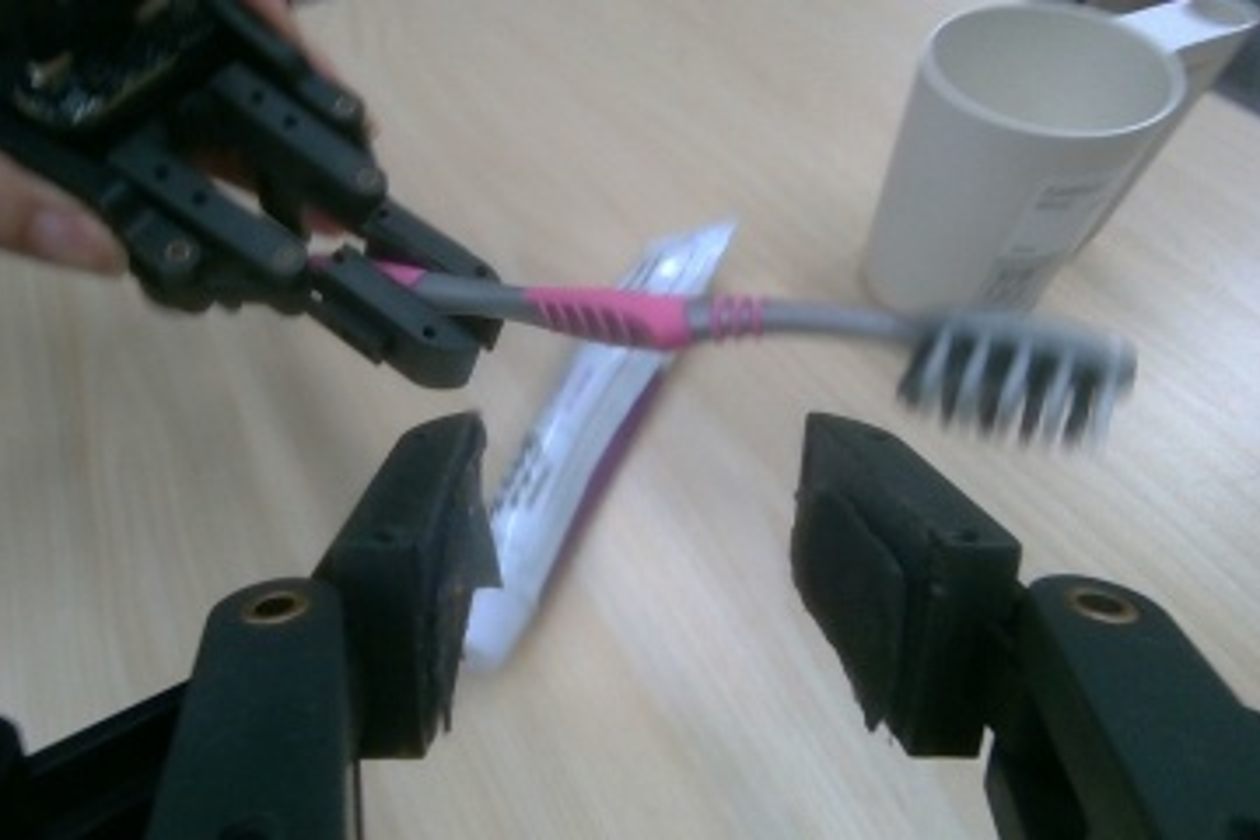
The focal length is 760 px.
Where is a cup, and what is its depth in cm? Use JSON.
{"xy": [1055, 92], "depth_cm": 26.6}
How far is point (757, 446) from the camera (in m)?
0.276
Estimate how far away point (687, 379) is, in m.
0.296
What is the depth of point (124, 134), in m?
0.173
